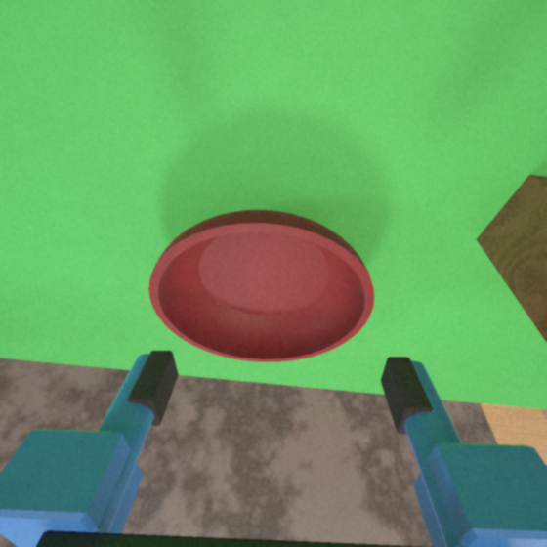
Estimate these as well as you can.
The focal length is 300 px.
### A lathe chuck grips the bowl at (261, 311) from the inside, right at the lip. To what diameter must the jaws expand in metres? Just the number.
0.097

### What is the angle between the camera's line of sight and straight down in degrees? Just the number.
47

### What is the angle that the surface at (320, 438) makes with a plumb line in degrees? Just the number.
0

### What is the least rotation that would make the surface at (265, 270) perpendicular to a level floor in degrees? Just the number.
90

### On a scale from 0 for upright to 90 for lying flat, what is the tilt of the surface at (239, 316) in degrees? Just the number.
57

